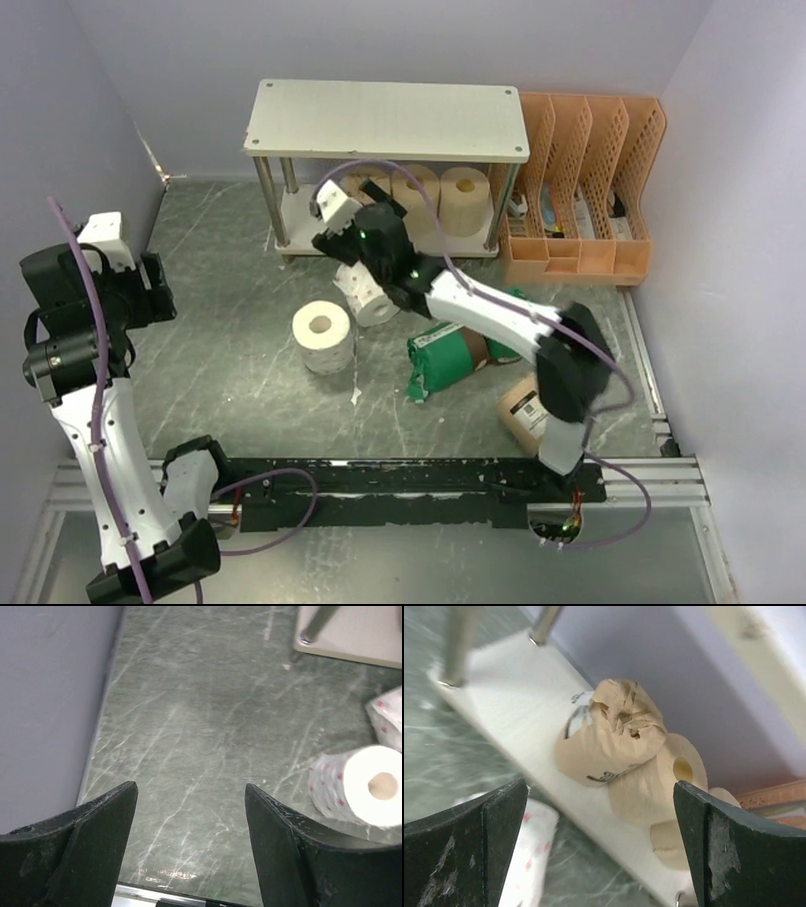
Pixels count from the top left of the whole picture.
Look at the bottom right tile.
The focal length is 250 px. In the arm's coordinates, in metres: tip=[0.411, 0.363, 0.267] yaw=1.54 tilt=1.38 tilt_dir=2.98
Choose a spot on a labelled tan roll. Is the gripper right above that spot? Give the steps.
Labelled tan roll: at (605, 731)
Spot straight below the gripper: (531, 822)
Gap right in the image ≈ 0.043 m
Gap up in the image ≈ 0.087 m
Image right, in the arm's axes = (cos(yaw), sin(yaw)) = (cos(1.54), sin(1.54)) = (0.031, 1.000)
Image up, in the arm's axes = (-sin(yaw), cos(yaw)) = (-1.000, 0.031)
Move = gap right × image right + gap up × image up = 0.043 × (0.031, 1.000) + 0.087 × (-1.000, 0.031) = (-0.086, 0.046) m
Goal = tip + move = (0.411, 0.363) + (-0.086, 0.046) = (0.325, 0.409) m
Distance to move = √((-0.086)² + 0.046²) = 0.098 m
Lined up (within 0.02 m)? 0.098 ≥ 0.02, so no
